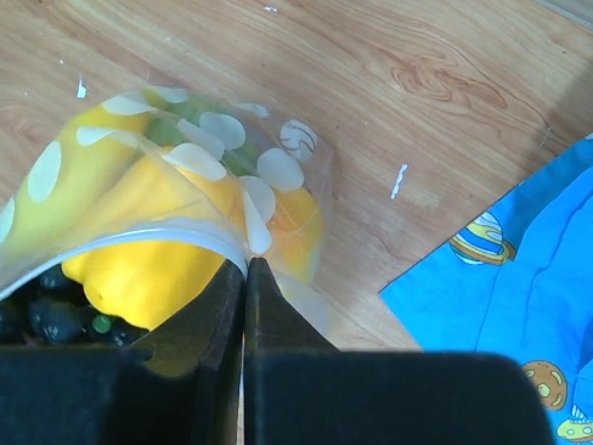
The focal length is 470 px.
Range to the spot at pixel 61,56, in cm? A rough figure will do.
About 36 centimetres.
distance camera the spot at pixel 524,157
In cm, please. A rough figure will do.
About 34 centimetres.
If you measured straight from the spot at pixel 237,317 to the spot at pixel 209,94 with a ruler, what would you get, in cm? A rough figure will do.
About 28 centimetres.
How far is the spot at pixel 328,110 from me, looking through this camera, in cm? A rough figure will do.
About 34 centimetres.
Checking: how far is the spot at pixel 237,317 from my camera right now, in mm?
About 101 millimetres.
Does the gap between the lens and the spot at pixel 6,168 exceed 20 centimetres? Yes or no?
Yes.
